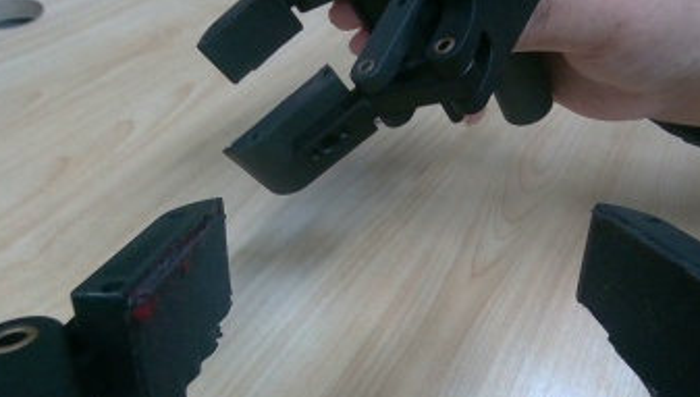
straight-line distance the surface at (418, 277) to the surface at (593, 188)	13.8 cm
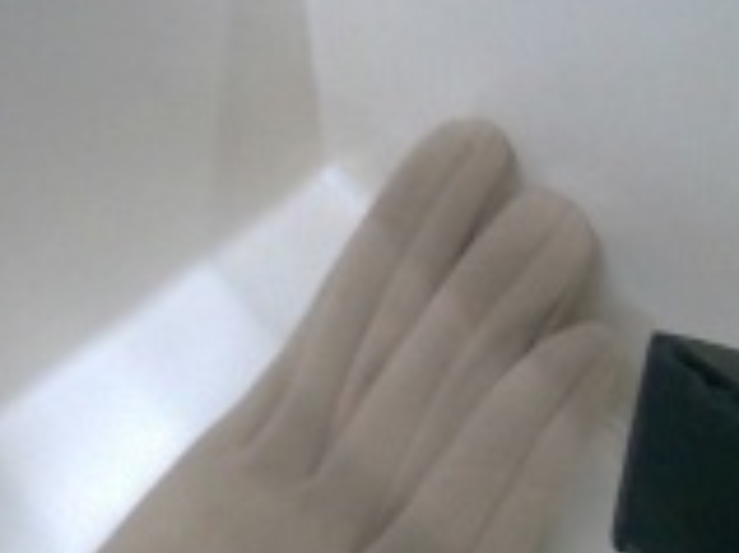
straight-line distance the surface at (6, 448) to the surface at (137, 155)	9.1 cm
